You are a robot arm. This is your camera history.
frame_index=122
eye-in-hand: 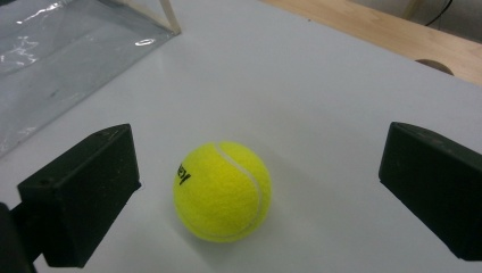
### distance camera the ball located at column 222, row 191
Roughly 14.1 cm.

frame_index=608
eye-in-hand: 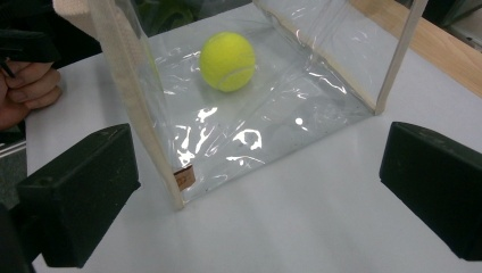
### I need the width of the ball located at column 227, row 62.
Around 6.4 cm, I'd say.

